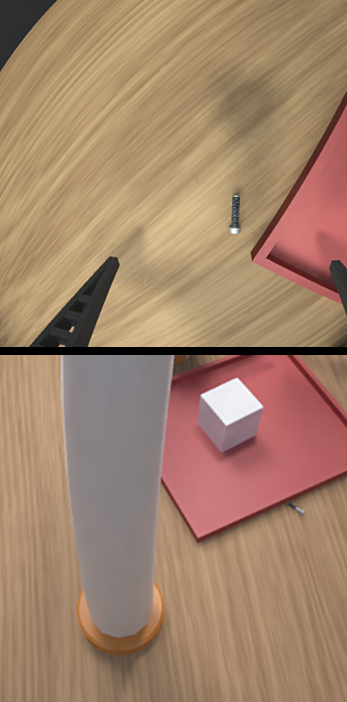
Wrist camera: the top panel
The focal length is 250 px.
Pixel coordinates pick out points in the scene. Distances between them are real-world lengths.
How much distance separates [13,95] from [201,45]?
164 mm

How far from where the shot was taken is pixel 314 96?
13.2cm

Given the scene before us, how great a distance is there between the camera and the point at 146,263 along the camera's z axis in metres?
0.170

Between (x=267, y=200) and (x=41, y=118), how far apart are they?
0.176 metres

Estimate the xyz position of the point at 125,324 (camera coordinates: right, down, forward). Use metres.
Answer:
(-0.045, 0.124, 0.183)

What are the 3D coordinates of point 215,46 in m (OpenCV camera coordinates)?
(0.024, -0.080, 0.143)

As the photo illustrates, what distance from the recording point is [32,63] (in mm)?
177

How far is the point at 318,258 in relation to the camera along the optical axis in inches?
5.47

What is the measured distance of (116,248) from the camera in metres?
0.174

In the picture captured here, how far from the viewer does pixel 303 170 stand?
5.38 inches

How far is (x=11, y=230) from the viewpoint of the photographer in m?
0.201

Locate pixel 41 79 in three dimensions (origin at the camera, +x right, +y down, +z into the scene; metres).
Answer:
(-0.109, -0.073, 0.176)

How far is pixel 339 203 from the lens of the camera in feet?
0.434

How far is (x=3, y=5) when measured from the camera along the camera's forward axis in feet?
0.827
